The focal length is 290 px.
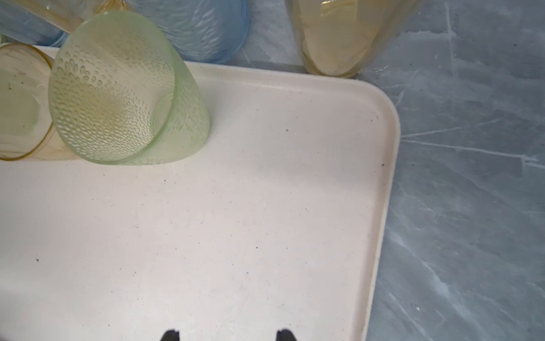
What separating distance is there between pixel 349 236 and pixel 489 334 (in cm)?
10.7

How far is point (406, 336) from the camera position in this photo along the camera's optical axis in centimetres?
22.3

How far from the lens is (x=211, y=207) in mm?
237

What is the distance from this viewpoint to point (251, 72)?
232 mm

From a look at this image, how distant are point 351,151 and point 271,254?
0.310 ft

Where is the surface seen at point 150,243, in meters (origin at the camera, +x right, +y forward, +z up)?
(-0.105, 0.240, -0.059)

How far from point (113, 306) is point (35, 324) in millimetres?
85

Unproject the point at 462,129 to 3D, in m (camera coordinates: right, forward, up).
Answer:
(0.131, 0.229, 0.027)

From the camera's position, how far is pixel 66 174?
0.250 metres

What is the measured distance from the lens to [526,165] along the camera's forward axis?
8.84 inches

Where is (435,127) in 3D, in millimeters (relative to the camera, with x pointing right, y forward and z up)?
(114, 231, 29)

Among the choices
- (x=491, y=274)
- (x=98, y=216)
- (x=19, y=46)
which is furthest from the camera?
(x=98, y=216)

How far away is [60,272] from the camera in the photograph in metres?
0.245

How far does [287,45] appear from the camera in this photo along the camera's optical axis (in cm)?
24.4

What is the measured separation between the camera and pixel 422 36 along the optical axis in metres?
0.236

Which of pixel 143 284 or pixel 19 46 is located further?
pixel 143 284

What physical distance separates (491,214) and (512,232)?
16 millimetres

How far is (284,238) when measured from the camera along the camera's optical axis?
23.1 centimetres

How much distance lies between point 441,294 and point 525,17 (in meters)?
0.188

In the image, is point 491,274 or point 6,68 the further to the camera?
point 491,274

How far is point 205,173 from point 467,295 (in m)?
0.205

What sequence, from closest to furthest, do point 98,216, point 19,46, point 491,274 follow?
point 19,46 → point 491,274 → point 98,216
